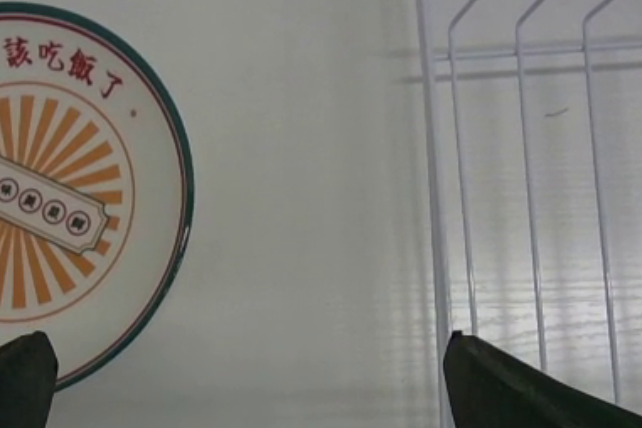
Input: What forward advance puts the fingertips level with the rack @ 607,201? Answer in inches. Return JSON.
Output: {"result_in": 5.7}
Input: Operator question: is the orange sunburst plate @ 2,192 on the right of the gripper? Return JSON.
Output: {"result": false}
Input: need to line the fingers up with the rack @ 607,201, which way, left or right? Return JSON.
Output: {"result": "right"}
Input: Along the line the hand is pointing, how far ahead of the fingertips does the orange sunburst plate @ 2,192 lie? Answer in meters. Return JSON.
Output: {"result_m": 0.166}
